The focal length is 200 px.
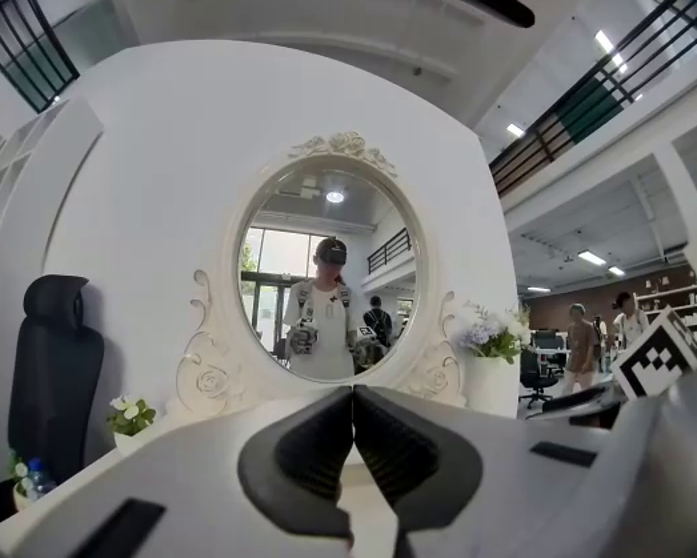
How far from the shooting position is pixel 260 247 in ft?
1.439

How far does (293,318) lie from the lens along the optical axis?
1.404ft

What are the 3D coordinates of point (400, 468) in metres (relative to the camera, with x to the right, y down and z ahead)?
(0.022, 0.078, 0.062)

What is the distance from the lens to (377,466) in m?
0.077

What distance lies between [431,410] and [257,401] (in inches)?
15.79

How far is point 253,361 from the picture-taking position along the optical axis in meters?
0.358

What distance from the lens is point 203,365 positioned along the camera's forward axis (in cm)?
32.9

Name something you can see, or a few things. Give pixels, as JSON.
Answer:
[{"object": "oval mirror", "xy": [327, 285]}]

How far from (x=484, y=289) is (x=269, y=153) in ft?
2.393

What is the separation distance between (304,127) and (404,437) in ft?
2.262

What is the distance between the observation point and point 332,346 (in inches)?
17.04

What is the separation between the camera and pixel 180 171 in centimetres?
38.9

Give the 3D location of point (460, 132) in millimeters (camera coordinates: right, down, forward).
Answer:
(526, -700, 768)

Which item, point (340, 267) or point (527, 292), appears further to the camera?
point (527, 292)

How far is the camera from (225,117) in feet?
1.509

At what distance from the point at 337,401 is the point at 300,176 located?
548 millimetres

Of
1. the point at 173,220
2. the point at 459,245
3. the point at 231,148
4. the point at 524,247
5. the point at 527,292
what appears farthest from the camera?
the point at 527,292

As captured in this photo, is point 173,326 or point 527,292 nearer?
point 173,326
